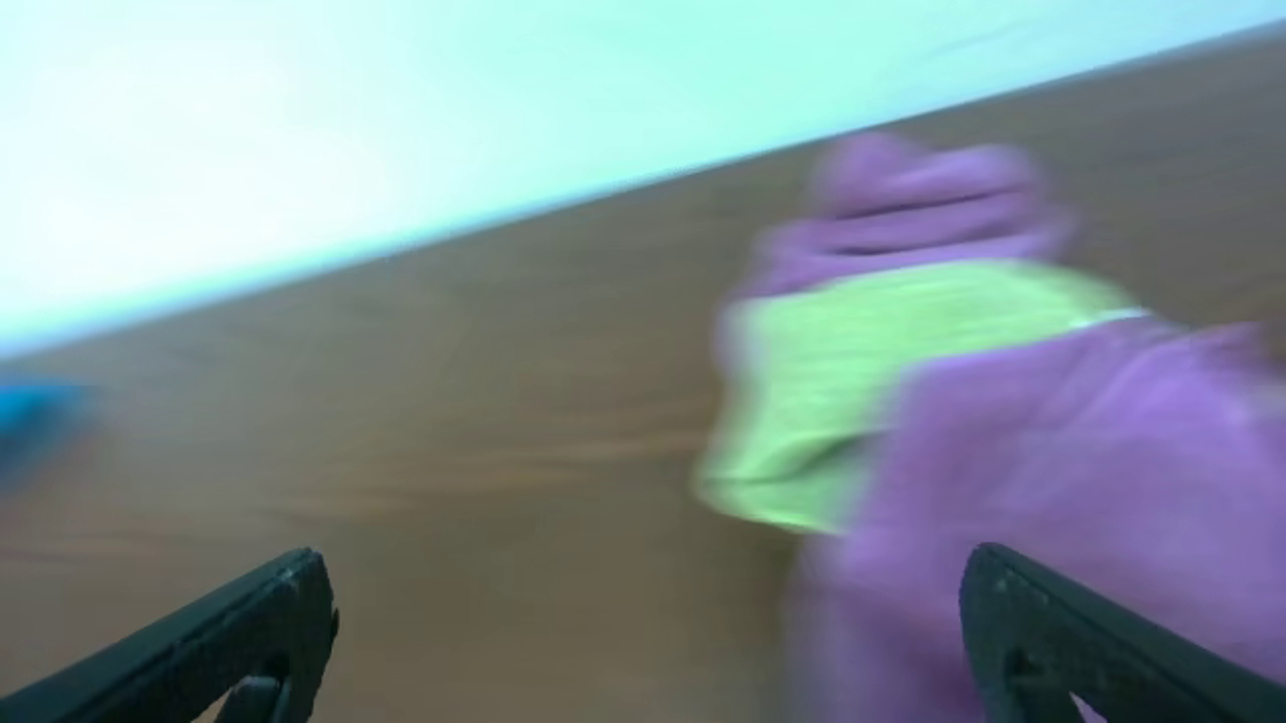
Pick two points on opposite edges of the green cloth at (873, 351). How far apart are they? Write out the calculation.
Physical size ≈ 16.8 cm
Edges: (700, 481), (998, 259)
Apparent size = √((998 − 700)² + (481 − 259)²) = 372 px
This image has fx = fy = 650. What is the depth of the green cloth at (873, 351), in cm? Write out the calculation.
Depth = focal length × physical size ÷ apparent size = 650 × 16.8 ÷ 372 = 29.4 cm
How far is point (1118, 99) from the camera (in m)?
0.49
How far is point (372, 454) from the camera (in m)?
0.41
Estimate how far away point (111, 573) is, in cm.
38.9
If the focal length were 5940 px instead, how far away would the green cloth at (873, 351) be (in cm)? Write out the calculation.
Depth = focal length × physical size ÷ apparent size = 5940 × 16.8 ÷ 372 = 268.3 cm
